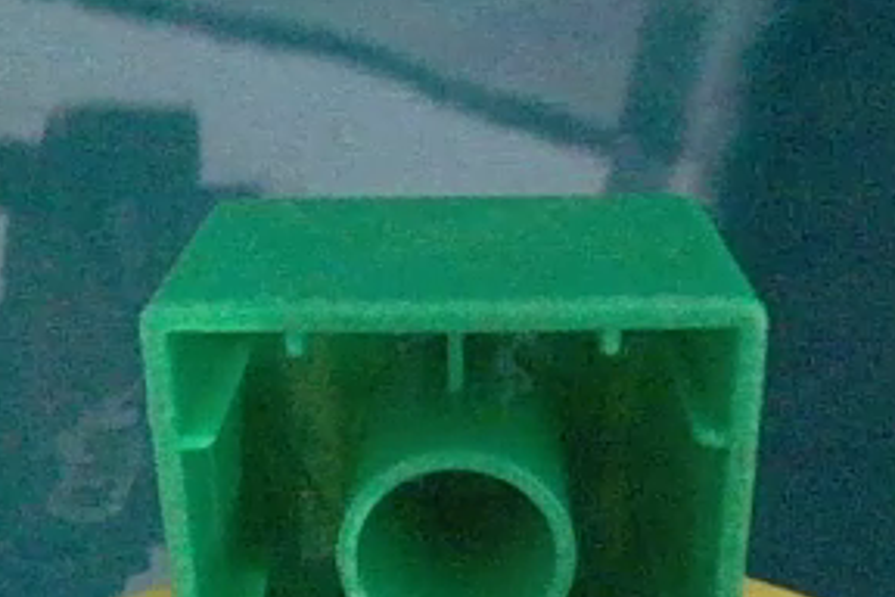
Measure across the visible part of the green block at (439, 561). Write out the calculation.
Actual span ≈ 3.0 cm
Edges: (172, 561), (741, 561)
Span in the image = 741 - 172 = 569 px
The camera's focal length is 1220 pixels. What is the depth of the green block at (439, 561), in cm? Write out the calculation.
Distance from the camera = focal length × actual span / span in the image = 1220 × 3.0 / 569 = 6.4 cm
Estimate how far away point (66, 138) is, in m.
0.17
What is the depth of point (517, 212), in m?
0.08
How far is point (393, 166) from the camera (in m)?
0.18
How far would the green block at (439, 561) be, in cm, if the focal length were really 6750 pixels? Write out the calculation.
Distance from the camera = focal length × actual span / span in the image = 6750 × 3.0 / 569 = 35.6 cm
